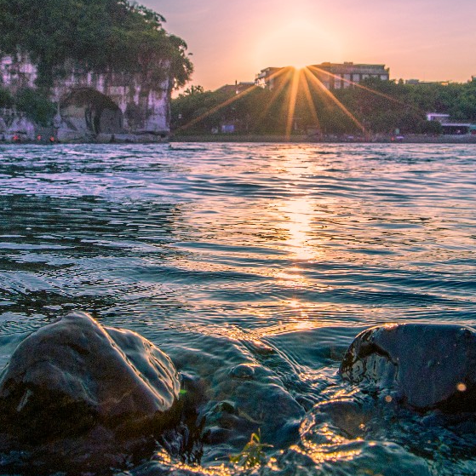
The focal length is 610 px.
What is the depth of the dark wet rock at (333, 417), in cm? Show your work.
Endpoints: (302, 423), (370, 424)
Real size ~ 29.9 cm
Size in pixels = sqrt((370 - 302)**2 + (424 - 423)**2) = 68 px
Depth = focal length * real size / size in pixels = 610 * 29.9 / 68 = 268.2 cm
